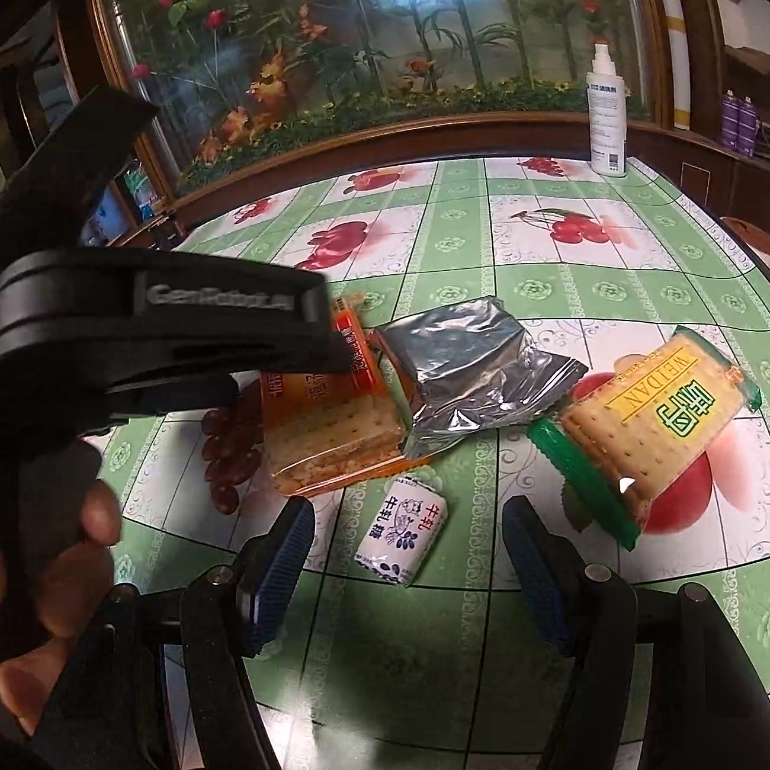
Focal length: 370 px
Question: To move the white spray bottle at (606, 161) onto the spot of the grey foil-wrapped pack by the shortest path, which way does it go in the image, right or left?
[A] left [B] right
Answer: [A] left

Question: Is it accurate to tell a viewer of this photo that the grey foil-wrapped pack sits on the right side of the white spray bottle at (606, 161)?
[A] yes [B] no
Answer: [B] no

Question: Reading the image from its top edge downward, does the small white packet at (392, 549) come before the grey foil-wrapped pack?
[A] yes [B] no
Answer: [B] no

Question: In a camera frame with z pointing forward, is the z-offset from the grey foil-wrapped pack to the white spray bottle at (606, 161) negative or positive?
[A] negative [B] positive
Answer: [B] positive

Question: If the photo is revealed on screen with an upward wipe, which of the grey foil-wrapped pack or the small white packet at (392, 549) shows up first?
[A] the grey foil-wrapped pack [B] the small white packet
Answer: [B] the small white packet

